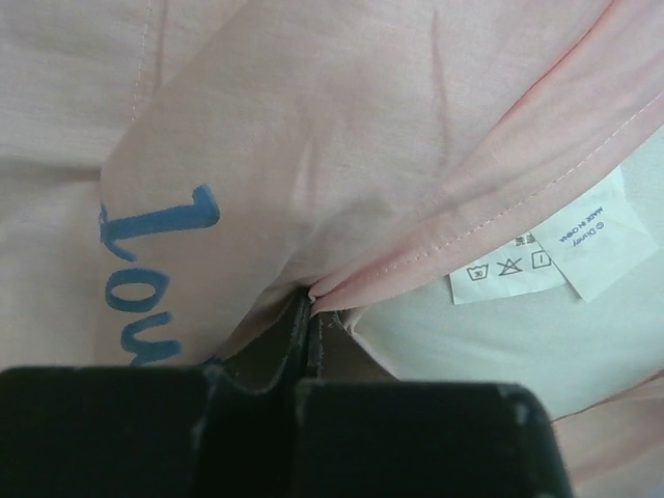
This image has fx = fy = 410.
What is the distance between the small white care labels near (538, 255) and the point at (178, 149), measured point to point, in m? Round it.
0.11 m
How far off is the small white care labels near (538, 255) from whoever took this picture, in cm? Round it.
12 cm
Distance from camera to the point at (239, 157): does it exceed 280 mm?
Nope
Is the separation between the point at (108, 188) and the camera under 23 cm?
Yep
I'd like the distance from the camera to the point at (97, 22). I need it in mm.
104 mm
